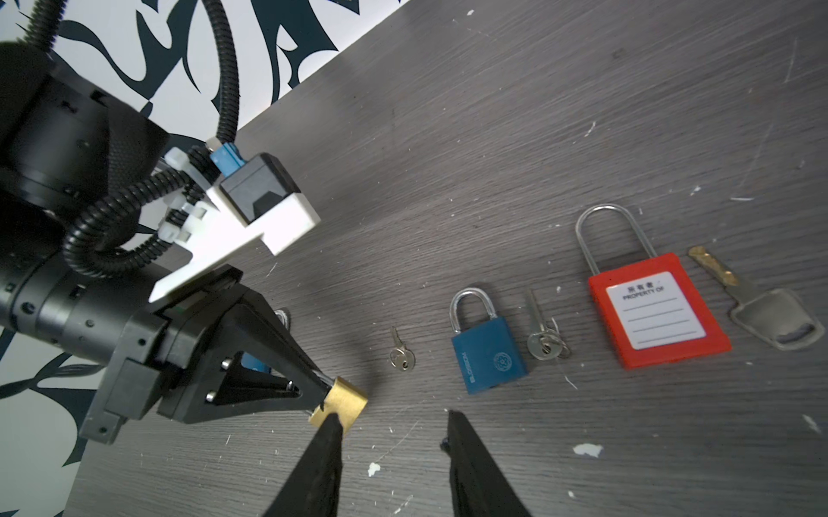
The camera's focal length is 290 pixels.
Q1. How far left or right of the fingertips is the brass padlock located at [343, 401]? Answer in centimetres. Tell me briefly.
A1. 3.4 cm to the left, more or less.

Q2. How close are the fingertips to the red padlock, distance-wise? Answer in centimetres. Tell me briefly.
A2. Something like 13.6 cm.

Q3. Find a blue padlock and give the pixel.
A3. [488, 353]

